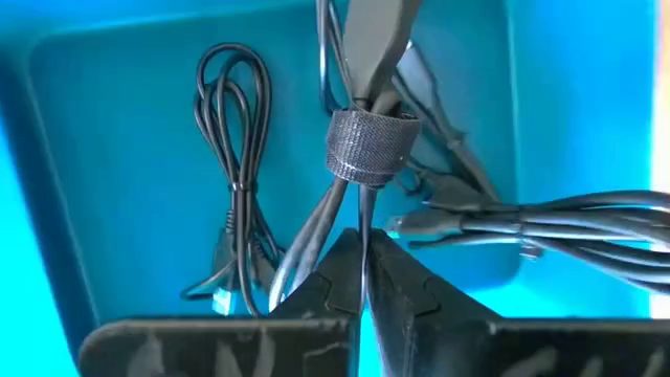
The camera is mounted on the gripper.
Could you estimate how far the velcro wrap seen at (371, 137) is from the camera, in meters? I'd say 0.079 m.
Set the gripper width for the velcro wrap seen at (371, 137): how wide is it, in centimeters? About 2.0 cm across.
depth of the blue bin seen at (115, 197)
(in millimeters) 164 mm.
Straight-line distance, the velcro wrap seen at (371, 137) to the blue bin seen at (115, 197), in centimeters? Roughly 14.5 cm.
